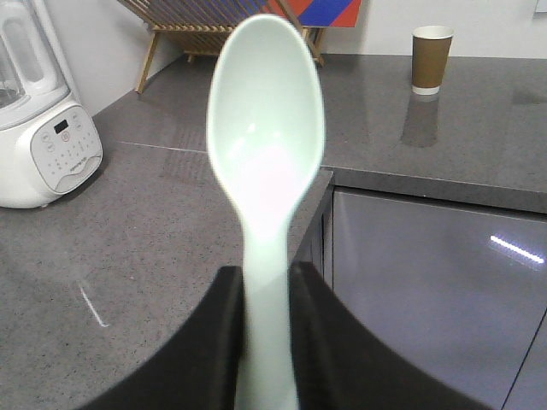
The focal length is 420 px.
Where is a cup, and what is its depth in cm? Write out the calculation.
Pixel: (432, 40)
Edge pixels: (432, 26), (432, 94)
Size in pixels = 94 - 26 = 68 px
Physical size ~ 15.3 cm
Depth = focal length * physical size / size in pixels = 420 * 15.3 / 68 = 94.5 cm
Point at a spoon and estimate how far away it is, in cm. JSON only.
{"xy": [265, 110], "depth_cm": 16.9}
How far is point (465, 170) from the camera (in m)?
0.729
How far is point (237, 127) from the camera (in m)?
0.160
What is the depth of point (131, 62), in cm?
119.8
